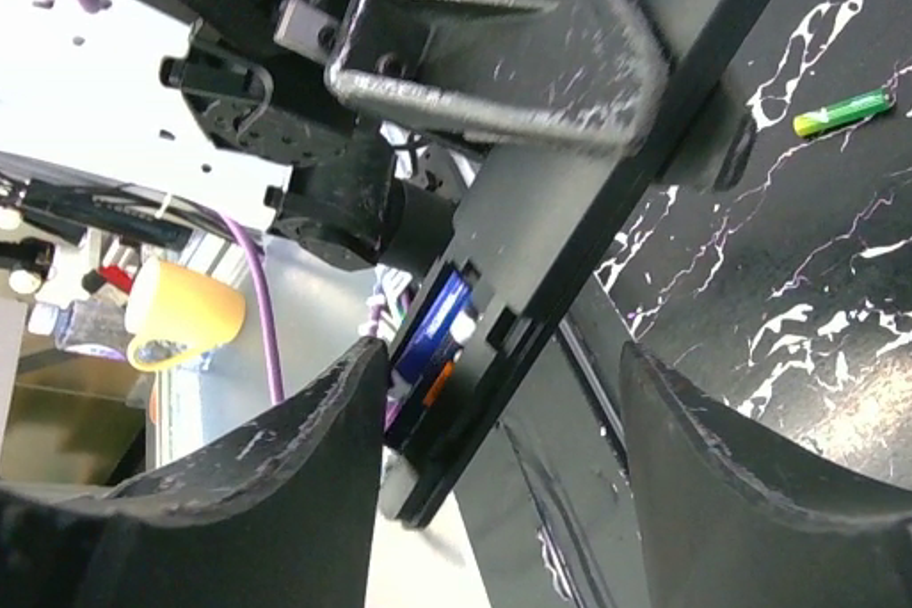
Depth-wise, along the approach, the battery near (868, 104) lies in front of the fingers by 18.7 centimeters.
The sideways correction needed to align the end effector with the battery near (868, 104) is 16.5 centimeters to the right.
